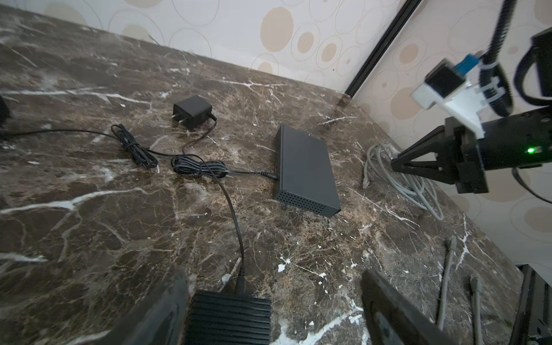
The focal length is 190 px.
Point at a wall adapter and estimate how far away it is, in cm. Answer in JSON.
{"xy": [192, 112], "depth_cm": 28.8}
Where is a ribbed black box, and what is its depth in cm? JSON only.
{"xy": [229, 316], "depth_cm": 15.2}
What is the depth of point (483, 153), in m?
0.230
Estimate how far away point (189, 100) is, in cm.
30.2
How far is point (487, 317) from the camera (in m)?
0.313
